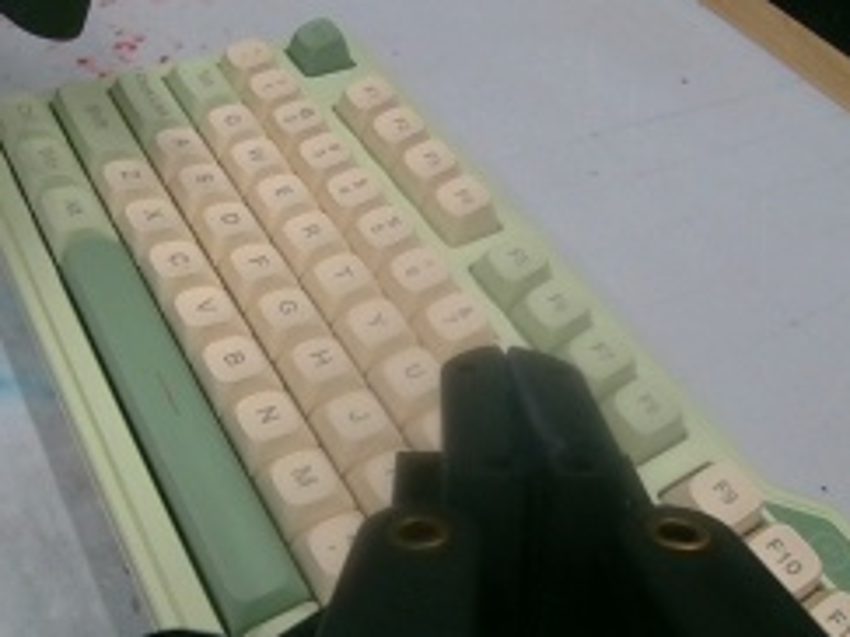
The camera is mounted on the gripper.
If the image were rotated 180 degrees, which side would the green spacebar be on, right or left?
right

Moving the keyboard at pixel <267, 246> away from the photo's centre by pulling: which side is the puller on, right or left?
left

